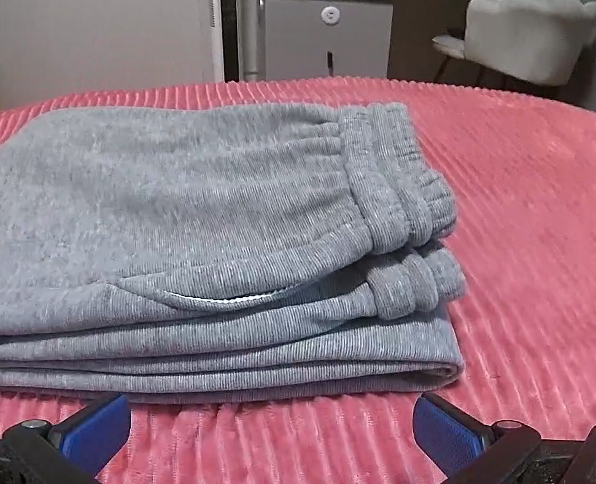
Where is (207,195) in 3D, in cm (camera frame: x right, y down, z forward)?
(-5.1, -2.7, 25.5)

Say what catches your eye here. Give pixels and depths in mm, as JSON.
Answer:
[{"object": "white chair", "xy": [528, 33], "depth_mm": 1121}]

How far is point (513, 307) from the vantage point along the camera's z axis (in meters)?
0.262

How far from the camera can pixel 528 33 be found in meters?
1.121

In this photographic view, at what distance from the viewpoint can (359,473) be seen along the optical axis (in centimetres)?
18.4

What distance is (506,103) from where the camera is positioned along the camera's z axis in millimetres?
559

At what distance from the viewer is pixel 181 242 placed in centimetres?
24.4

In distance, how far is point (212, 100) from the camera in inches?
20.10

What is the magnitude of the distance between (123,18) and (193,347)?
71.13 inches

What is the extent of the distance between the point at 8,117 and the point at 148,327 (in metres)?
0.494

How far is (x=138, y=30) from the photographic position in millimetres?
1627

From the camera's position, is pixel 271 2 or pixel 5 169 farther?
pixel 271 2

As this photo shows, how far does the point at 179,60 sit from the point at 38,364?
69.73 inches

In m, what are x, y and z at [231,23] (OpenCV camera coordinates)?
(-0.216, -0.752, 1.428)

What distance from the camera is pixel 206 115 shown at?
31.6 cm

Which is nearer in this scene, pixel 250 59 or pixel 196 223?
pixel 196 223

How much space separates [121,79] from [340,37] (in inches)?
37.26
